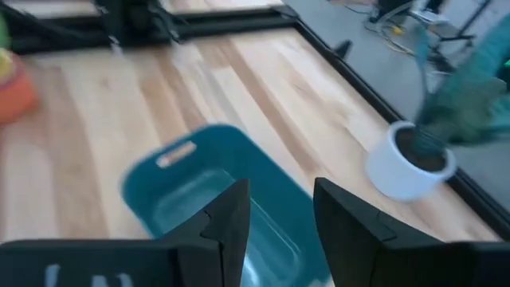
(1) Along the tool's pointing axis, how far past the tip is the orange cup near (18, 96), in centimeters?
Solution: 24.6
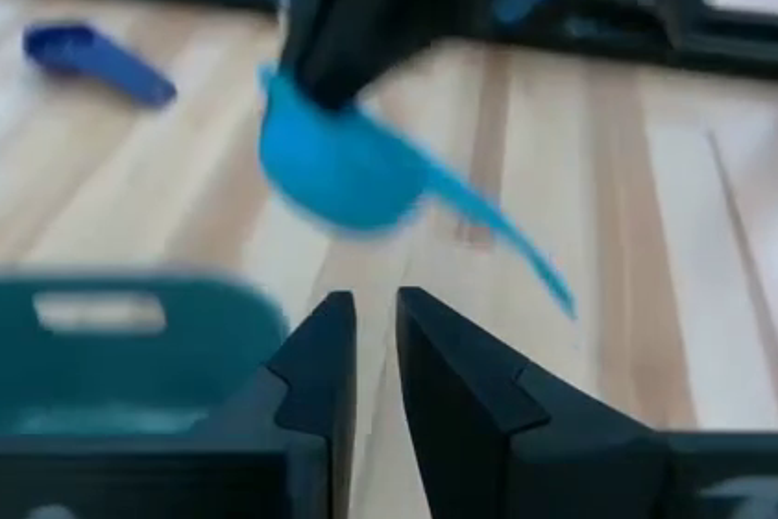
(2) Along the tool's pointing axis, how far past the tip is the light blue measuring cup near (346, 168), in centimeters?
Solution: 8.3
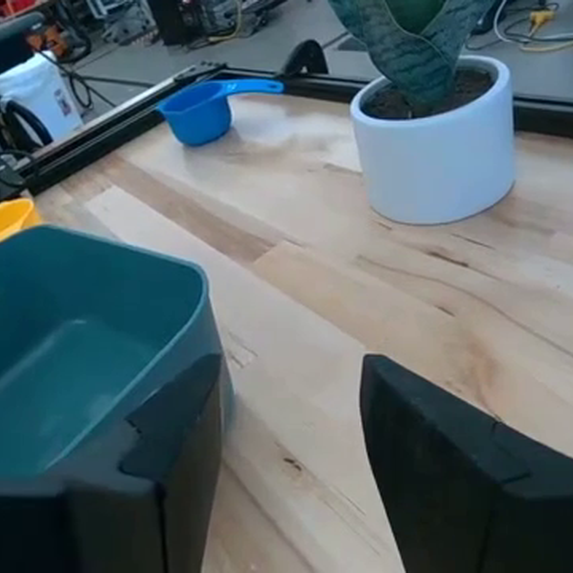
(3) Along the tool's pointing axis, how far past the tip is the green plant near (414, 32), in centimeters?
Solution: 22.6
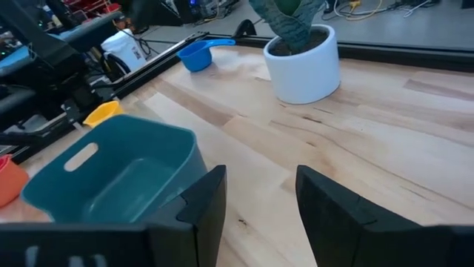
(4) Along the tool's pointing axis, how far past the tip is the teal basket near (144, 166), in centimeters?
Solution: 22.1
